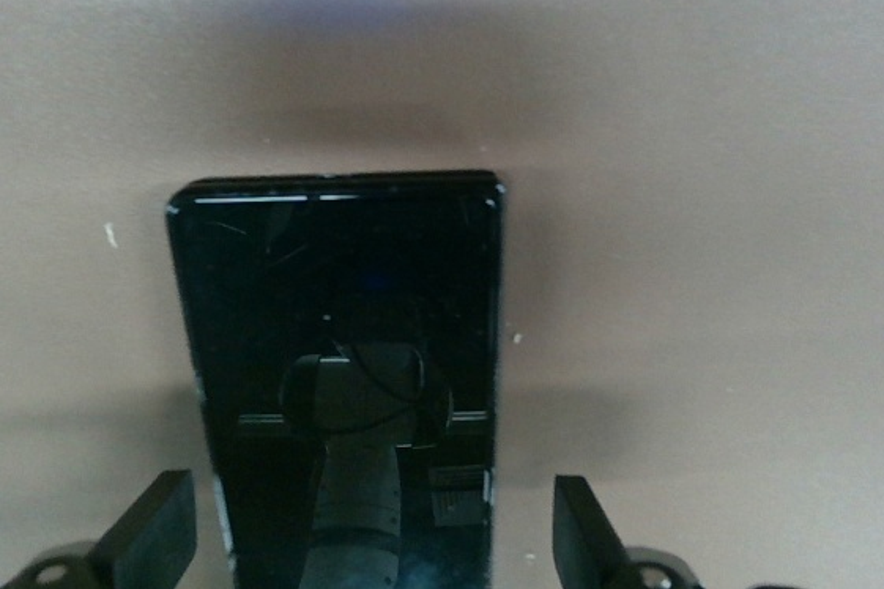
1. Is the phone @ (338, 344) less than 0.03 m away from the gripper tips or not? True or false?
false
